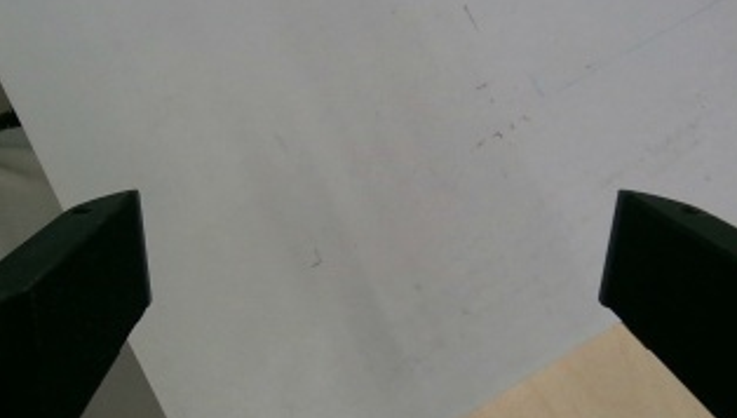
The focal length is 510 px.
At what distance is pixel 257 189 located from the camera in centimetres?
25.8

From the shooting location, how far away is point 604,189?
28.3 cm

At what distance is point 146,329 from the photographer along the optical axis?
24.6 cm

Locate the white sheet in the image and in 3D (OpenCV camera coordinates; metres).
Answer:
(360, 78), at (-0.005, -0.069, 0.269)

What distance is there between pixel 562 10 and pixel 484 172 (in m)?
0.104

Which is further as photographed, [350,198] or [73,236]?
[350,198]

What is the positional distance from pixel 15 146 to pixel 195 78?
0.206 meters

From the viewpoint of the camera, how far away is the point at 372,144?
26.7cm

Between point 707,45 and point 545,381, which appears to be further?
point 707,45

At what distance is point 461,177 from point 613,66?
0.109 meters

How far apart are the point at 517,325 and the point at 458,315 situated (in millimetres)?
31

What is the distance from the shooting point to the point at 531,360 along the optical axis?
0.891 ft

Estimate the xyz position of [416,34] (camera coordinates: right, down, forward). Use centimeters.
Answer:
(2.6, -9.5, 27.5)

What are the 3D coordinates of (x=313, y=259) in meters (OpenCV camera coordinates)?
(-0.028, 0.025, 0.259)

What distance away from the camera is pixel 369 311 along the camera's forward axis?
262mm

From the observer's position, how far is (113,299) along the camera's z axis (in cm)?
8.2

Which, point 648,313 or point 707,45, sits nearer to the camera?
point 648,313

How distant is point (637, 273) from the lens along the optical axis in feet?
0.308
